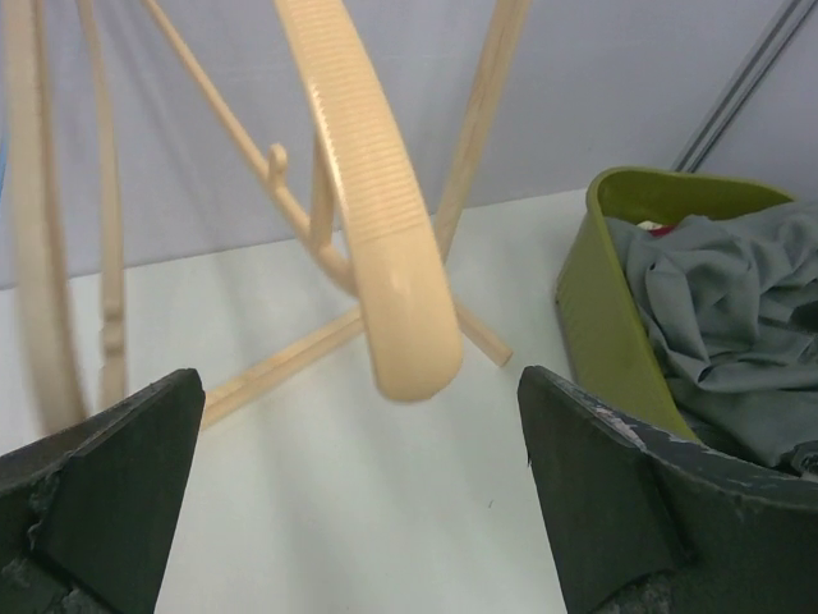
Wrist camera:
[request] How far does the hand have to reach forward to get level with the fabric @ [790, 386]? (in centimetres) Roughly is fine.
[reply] 14 centimetres
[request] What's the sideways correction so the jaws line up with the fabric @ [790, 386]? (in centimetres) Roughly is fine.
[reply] right: 33 centimetres
